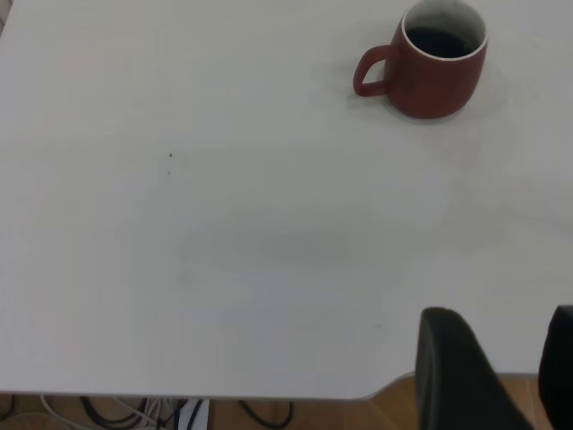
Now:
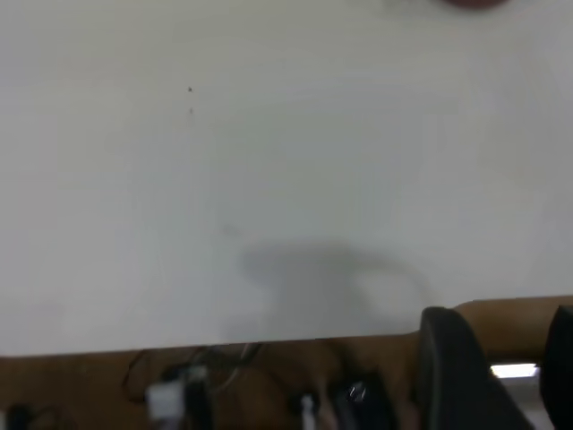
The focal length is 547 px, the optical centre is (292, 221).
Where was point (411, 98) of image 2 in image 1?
[369, 181]
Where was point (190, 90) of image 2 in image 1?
[170, 152]
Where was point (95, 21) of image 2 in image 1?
[97, 91]
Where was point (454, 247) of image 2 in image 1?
[403, 315]
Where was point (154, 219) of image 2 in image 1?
[109, 260]
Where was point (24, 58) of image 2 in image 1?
[23, 111]
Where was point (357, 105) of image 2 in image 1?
[321, 180]
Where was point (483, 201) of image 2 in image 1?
[431, 274]
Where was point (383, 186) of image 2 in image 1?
[339, 251]
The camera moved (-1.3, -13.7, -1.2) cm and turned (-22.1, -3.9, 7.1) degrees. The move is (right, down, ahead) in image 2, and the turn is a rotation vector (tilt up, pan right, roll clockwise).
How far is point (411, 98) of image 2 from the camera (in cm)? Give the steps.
In image 1: (369, 181)
Lens distortion: small
Corrected for the turn = (369, 181) rotated by (22.1, 3.9, -7.1) degrees = (398, -64)
Parallax in y = -64 - 98 = -162 px
Pixels from centre = -64 - 221 = -285 px
Depth = (focal length * move down - pixels from centre * move ahead) / parallax = (547 * (-13.7) - (-285) * (-1.2)) / (-162) = (-7493.9 - 342) / (-162) = -7835.9 / (-162) = 48.4 cm
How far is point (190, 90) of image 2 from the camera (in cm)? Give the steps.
In image 1: (170, 152)
Lens distortion: small
Corrected for the turn = (170, 152) rotated by (22.1, 3.9, -7.1) degrees = (173, -66)
Parallax in y = -66 - 90 = -156 px
Pixels from centre = -66 - 221 = -287 px
Depth = (focal length * move down - pixels from centre * move ahead) / parallax = (547 * (-13.7) - (-287) * (-1.2)) / (-156) = (-7493.9 - 344.4) / (-156) = -7838.3 / (-156) = 50.2 cm
